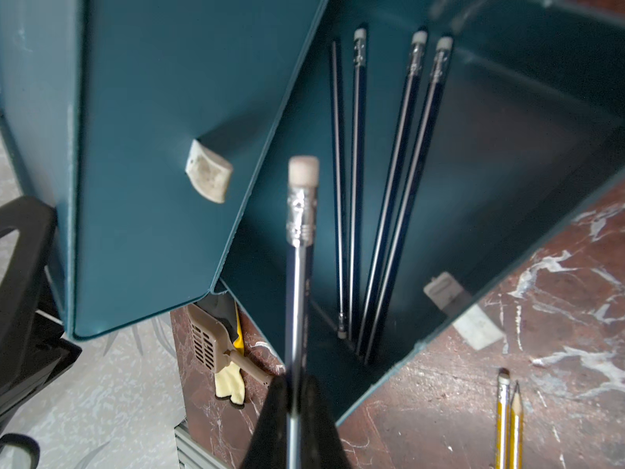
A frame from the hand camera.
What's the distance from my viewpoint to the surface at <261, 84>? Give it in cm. 10.5 cm
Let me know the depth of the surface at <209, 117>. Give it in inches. 3.8 in
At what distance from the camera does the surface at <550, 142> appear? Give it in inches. 5.2 in
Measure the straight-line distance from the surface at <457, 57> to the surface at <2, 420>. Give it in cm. 30.7 cm
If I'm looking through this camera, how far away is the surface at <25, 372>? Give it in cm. 12.7 cm
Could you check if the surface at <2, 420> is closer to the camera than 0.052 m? no
